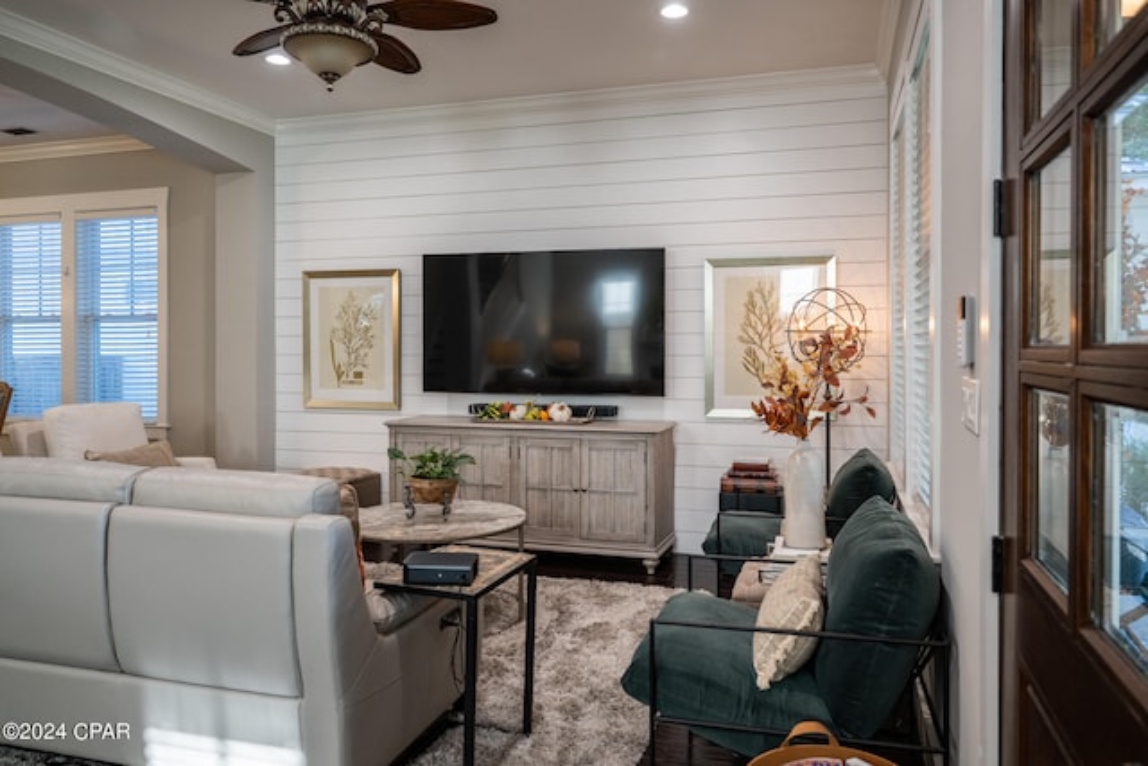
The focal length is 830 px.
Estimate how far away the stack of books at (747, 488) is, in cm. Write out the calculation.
Endpoints: (719, 489), (782, 489)
Real span ≈ 35.4 cm
Apparent span = 782 - 719 = 63 px
Depth = focal length × real span / apparent span = 830 × 35.4 / 63 = 466.4 cm
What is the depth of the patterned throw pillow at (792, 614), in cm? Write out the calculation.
Endpoints: (802, 557), (775, 683)
Real span ≈ 33.7 cm
Apparent span = √((802 - 775)² + (683 - 557)²) = 129 px
Depth = focal length × real span / apparent span = 830 × 33.7 / 129 = 216.8 cm
